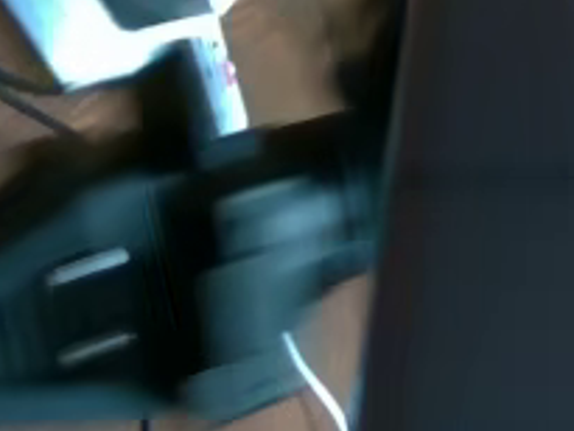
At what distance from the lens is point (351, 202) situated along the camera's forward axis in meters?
0.283

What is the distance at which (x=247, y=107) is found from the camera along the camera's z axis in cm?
75.9

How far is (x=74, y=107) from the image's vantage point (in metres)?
0.519

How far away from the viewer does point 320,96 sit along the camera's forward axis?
0.948m

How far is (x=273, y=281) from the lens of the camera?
24.7 cm

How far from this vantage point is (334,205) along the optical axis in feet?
0.914

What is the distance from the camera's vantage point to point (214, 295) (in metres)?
0.245

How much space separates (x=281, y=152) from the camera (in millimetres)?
276

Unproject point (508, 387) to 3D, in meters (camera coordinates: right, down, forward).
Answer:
(0.012, 0.010, 0.050)

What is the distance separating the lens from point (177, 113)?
26.4 centimetres
